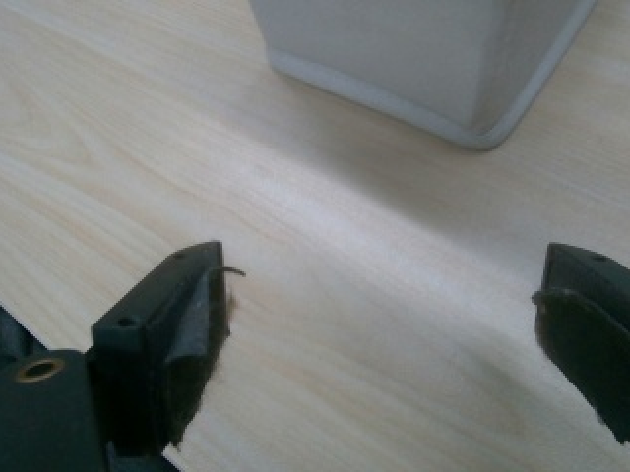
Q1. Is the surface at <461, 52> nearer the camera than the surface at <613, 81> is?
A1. Yes.

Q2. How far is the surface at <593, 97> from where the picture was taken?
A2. 153 mm.

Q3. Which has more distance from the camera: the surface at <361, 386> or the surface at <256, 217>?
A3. The surface at <256, 217>.

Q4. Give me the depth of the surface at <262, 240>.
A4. 154 mm.

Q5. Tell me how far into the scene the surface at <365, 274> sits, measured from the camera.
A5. 142 mm.

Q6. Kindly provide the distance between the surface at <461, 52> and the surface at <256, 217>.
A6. 87 mm.

